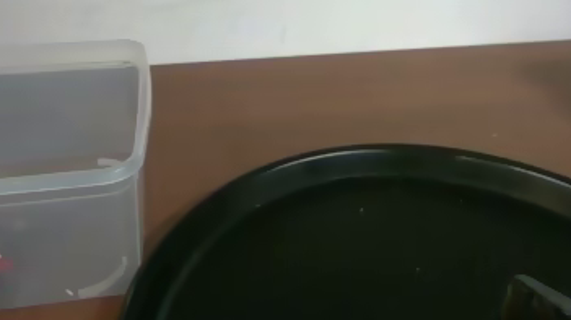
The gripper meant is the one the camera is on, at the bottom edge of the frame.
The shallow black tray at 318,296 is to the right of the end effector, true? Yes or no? Yes
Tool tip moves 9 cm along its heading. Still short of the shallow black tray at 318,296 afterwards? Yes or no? Yes
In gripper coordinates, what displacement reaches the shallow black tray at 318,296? 4.2 cm right, then 16.0 cm down, then 16.6 cm forward
